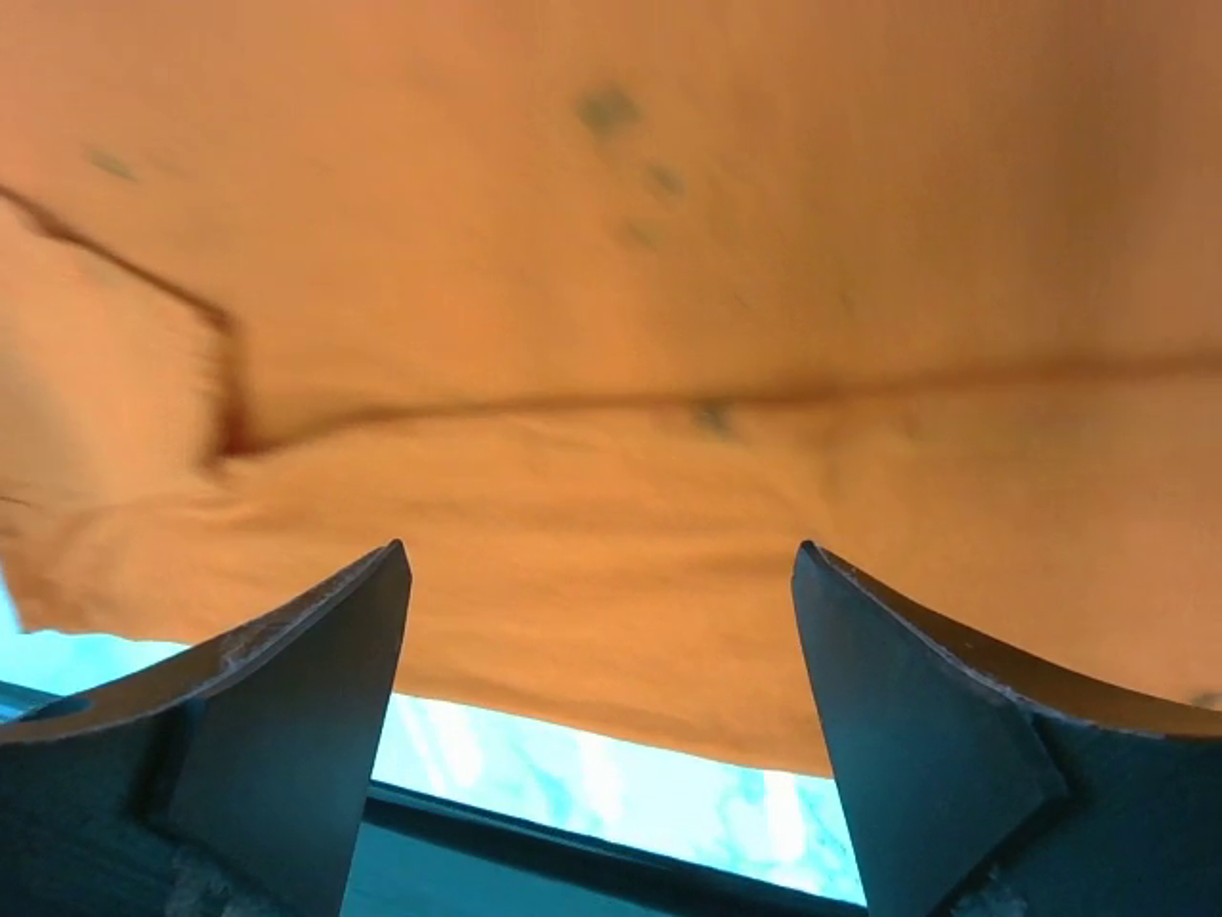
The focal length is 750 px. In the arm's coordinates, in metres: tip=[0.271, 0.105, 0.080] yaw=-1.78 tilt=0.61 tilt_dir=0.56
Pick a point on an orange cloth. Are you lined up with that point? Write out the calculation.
Orange cloth: pixel (600, 300)
Where the gripper would land, going straight down: (705, 443)
Offset right in the image ≈ -0.030 m
Offset up in the image ≈ 0.037 m
Image right, in the arm's axes = (cos(yaw), sin(yaw)) = (cos(-1.78), sin(-1.78)) = (-0.208, -0.978)
Image up, in the arm's axes = (-sin(yaw), cos(yaw)) = (0.978, -0.208)
Move = offset right × image right + offset up × image up = -0.030 × (-0.208, -0.978) + 0.037 × (0.978, -0.208) = (0.042, 0.022) m
New position = tip + move = (0.271, 0.105) + (0.042, 0.022) = (0.313, 0.127) m
Distance to move = √(0.042² + 0.022²) = 0.047 m
Lined up (within 0.02 m)? 0.047 ≥ 0.02, so no
